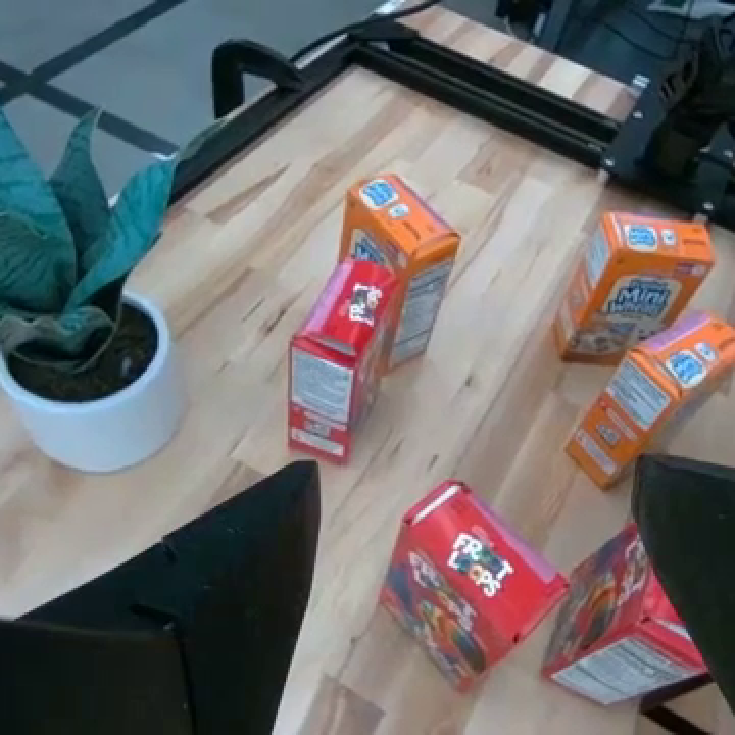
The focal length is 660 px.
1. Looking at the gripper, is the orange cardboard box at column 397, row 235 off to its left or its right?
left
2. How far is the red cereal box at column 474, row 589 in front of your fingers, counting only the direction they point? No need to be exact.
15 cm
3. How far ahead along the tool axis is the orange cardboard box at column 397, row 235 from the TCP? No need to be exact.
33 cm
